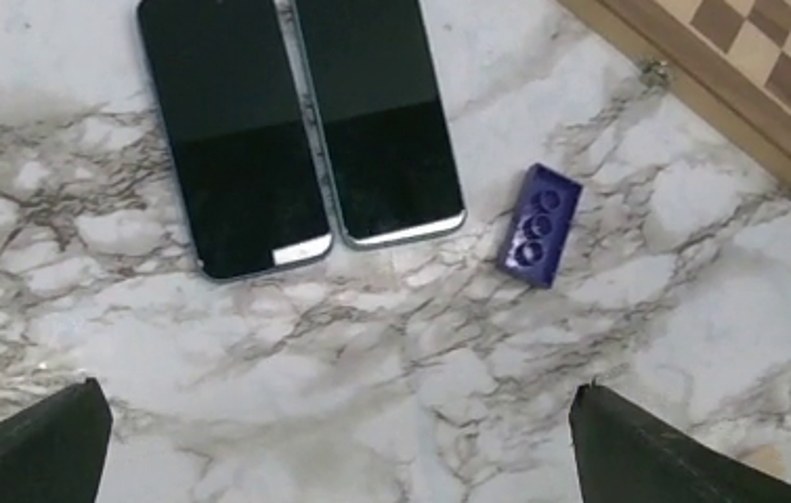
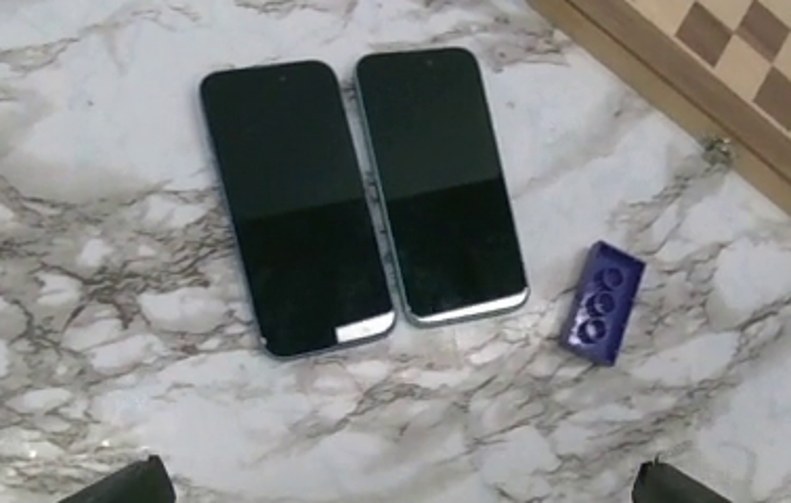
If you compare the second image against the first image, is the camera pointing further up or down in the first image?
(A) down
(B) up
A
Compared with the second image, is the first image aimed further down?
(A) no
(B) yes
B
